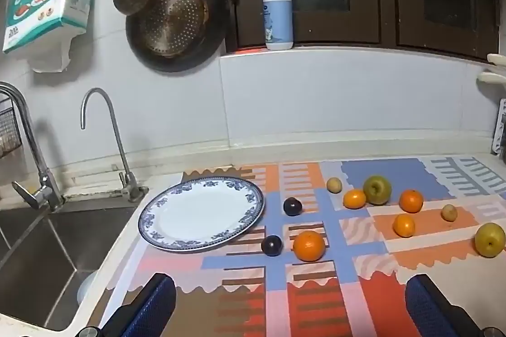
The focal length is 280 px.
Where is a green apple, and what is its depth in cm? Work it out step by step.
Location: (378, 188)
Opposite edges: (377, 175), (377, 205)
Apparent size = 205 - 175 = 30 px
Real size ≈ 4.8 cm
Distance = focal length * real size / apparent size = 280 * 4.8 / 30 = 44.8 cm
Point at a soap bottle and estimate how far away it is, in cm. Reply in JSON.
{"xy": [277, 2], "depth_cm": 45.7}
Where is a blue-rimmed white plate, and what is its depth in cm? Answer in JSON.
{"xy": [196, 215], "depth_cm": 44.8}
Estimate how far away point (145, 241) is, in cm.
39.3
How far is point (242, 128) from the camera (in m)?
0.590
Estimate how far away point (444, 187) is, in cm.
49.1
